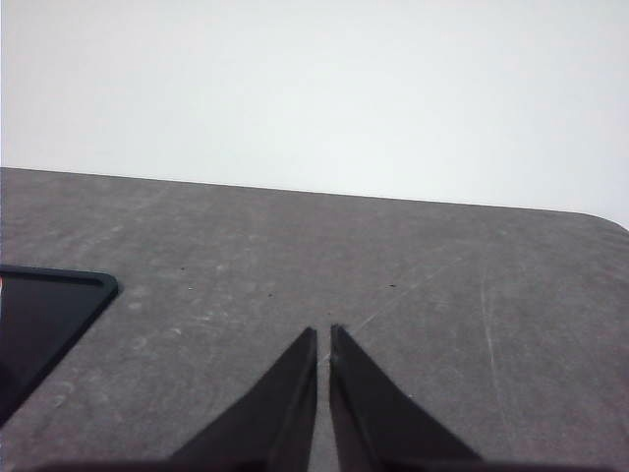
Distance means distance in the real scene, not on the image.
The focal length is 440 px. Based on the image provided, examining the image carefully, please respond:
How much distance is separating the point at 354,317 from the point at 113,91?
53.2cm

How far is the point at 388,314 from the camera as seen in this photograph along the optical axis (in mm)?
424

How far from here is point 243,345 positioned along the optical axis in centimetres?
36.7

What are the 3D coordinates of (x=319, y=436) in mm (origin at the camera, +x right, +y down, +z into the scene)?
(-2, 131, 290)

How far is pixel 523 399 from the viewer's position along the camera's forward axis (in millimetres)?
334

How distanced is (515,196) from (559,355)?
1.311 ft

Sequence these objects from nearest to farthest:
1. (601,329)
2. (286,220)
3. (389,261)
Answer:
(601,329) < (389,261) < (286,220)

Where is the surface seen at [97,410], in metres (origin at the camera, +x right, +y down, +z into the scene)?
(-0.149, 0.116, 0.296)

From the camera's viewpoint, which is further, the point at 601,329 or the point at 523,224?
the point at 523,224

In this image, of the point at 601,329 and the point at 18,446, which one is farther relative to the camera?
the point at 601,329

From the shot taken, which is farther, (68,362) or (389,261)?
(389,261)

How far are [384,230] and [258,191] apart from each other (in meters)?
0.230

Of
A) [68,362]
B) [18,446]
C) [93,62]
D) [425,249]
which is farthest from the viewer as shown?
[93,62]

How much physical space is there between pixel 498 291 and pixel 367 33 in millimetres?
403

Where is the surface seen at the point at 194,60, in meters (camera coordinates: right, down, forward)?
(-0.191, -0.258, 0.662)

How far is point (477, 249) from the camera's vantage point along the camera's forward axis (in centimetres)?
57.9

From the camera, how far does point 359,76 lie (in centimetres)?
66.3

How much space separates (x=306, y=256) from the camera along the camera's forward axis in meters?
0.525

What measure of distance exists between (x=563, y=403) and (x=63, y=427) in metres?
0.347

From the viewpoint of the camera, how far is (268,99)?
681 millimetres

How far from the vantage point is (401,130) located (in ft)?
2.275

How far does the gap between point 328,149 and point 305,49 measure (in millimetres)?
151

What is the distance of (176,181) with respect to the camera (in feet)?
2.430
